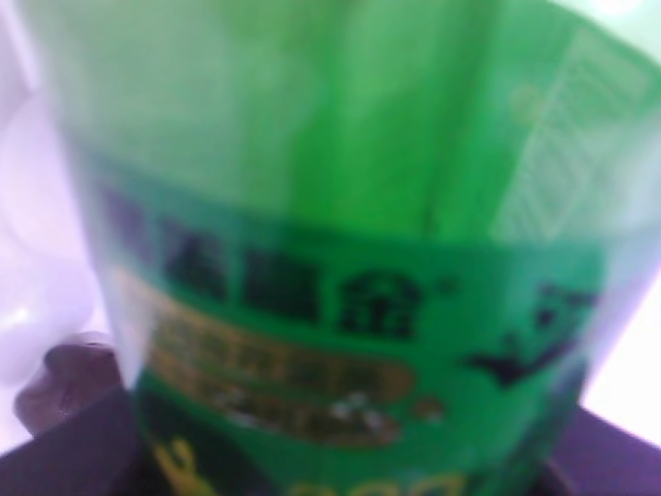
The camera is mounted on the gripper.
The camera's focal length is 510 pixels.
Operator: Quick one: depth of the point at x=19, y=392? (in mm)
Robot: approximately 244 millimeters
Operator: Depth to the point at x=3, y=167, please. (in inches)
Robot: approximately 7.8 inches
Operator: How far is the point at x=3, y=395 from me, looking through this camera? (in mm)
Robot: approximately 242 millimeters
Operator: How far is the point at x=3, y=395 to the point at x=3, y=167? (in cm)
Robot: approximately 11.6 centimeters
